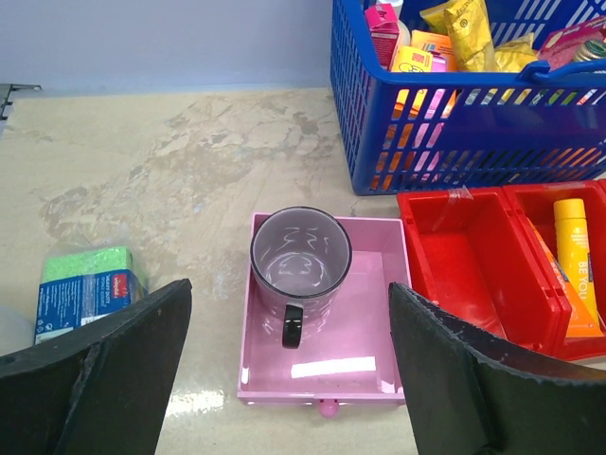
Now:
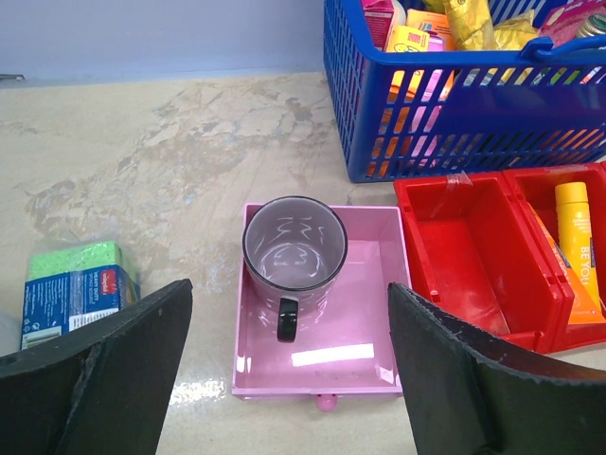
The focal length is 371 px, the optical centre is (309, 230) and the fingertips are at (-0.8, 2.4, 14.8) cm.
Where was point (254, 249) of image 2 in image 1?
[260, 257]
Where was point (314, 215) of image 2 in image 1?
[320, 226]
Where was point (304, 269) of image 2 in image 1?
[308, 279]
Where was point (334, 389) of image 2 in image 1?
[336, 394]
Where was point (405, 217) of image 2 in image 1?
[408, 229]
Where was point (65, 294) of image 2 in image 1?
[78, 296]
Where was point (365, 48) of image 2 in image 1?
[372, 67]
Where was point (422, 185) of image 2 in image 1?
[425, 198]
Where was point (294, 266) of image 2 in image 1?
[298, 276]
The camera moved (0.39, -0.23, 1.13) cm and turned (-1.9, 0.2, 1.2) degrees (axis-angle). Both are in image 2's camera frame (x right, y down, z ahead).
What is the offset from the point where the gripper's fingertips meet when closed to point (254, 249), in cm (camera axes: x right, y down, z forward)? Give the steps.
In image 1: (260, 257)
Lens distortion: small
Corrected for the turn = (260, 257) rotated by (1.9, -0.2, -1.2) degrees = (259, 246)
Shift in x = 259 - 254 = 5 px, too small to triangulate
Estimated depth ≈ 32.6 cm
Right of the camera = (x - centre x) * depth / focal length = (254 - 309) * 32.6 / 371 = -4.8 cm
Down from the camera = (y - centre y) * depth / focal length = (249 - 230) * 32.6 / 371 = 1.7 cm
From the fingertips = (right, down, depth) - fingertips = (-4.8, 1.7, 32.6) - (-0.8, 2.4, 14.8) = (-4.0, -0.7, 17.8) cm
Is that point where the fingertips would close? no
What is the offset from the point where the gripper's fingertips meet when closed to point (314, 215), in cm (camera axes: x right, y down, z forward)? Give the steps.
In image 1: (320, 226)
Lens distortion: small
Corrected for the turn = (320, 226) rotated by (1.9, -0.2, -1.2) degrees = (318, 213)
Shift in x = 318 - 314 = 4 px, too small to triangulate
Estimated depth ≈ 34.0 cm
Right of the camera = (x - centre x) * depth / focal length = (314 - 309) * 34.0 / 371 = 0.5 cm
Down from the camera = (y - centre y) * depth / focal length = (215 - 230) * 34.0 / 371 = -1.4 cm
From the fingertips = (right, down, depth) - fingertips = (0.5, -1.4, 34.0) - (-0.8, 2.4, 14.8) = (1.3, -3.8, 19.2) cm
Is that point where the fingertips would close? no
